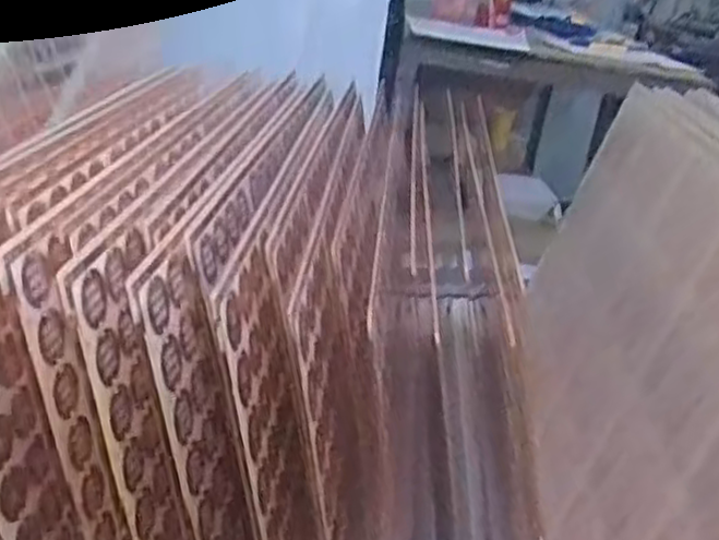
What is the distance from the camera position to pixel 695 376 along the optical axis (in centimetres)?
51.5

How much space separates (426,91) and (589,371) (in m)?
0.884

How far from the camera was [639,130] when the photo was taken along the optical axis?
782 mm

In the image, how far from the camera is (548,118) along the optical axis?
255.5 centimetres

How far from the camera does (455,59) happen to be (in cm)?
143.0

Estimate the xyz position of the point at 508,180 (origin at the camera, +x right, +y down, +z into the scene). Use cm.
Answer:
(49.8, -29.8, 275.6)

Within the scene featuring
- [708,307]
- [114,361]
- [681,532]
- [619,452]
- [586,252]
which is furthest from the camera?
[586,252]

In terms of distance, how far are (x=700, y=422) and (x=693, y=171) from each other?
210 mm

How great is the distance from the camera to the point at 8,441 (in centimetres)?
41.8

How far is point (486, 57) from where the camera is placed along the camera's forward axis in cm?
143.5

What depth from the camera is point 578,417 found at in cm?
66.3

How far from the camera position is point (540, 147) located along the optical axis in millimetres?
2601

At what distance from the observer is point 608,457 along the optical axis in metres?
0.597

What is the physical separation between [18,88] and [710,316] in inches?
17.52

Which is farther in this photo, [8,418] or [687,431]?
[687,431]

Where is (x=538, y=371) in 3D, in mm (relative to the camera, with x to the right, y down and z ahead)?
(164, 93, 761)

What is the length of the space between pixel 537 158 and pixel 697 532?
224.7 cm

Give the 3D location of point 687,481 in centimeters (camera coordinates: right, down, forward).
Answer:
(19.2, 12.3, 48.2)

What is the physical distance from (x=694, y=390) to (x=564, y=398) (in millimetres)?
190

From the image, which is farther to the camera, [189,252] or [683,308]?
[683,308]

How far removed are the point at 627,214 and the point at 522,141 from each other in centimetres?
203.1

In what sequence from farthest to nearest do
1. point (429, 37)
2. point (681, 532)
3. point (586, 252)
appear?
point (429, 37), point (586, 252), point (681, 532)

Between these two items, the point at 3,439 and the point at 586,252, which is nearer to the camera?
the point at 3,439
